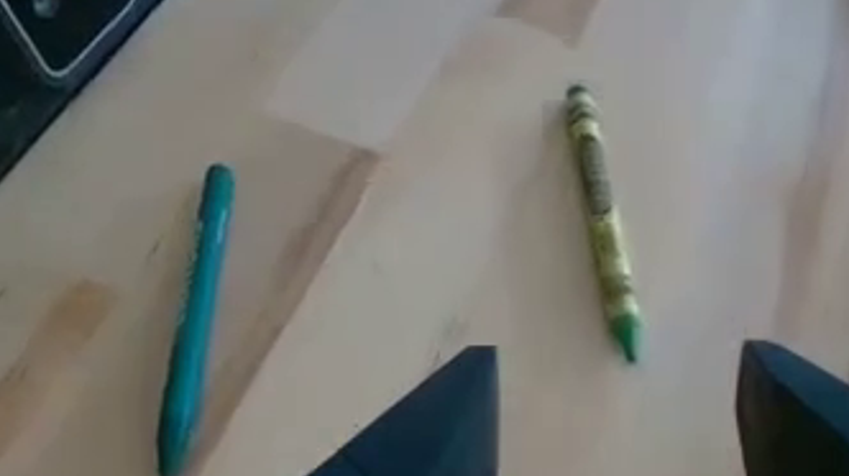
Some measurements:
Operator: Determine whether the gripper lies to the right or left of the teal pen seen at (190,308) in image coordinates.
Robot: right
Operator: Pick the teal pen seen at (190,308) as your reference: is the olive crayon seen at (602,218) to the left or to the right in the frame?
Robot: right
Operator: In the image, should the olive crayon seen at (602,218) move up or down to reach the teal pen seen at (190,308)?
Robot: down
Operator: Does a 3.8 inches forward stroke of the gripper leave the fingertips short of the olive crayon seen at (602,218)?
Robot: yes
